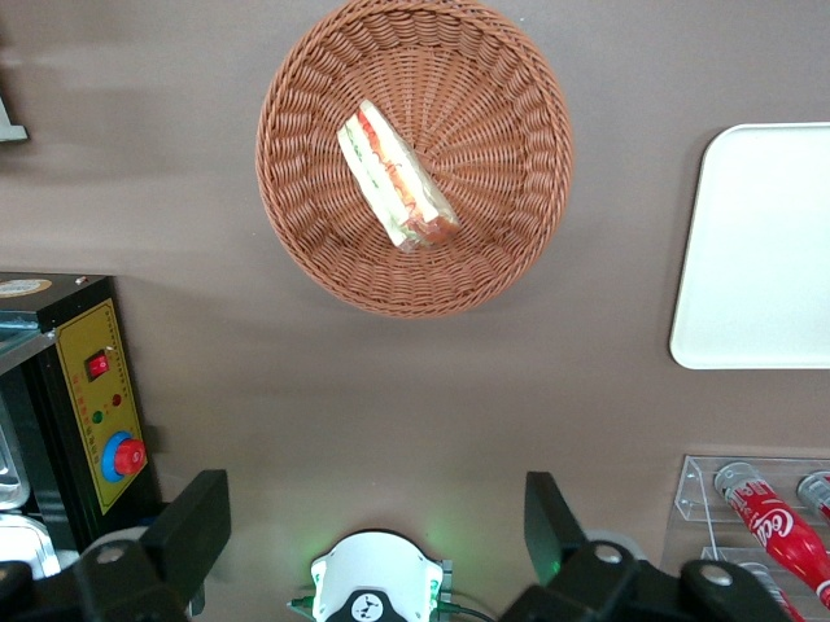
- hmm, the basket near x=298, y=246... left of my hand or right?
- Left
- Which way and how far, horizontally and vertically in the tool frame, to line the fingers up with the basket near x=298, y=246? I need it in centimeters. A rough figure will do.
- Left: 11cm, up: 7cm
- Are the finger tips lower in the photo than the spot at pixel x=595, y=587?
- No
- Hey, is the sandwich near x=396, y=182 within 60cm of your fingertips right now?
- Yes
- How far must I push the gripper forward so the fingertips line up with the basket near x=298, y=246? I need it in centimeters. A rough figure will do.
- 36cm
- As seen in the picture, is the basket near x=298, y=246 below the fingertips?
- No
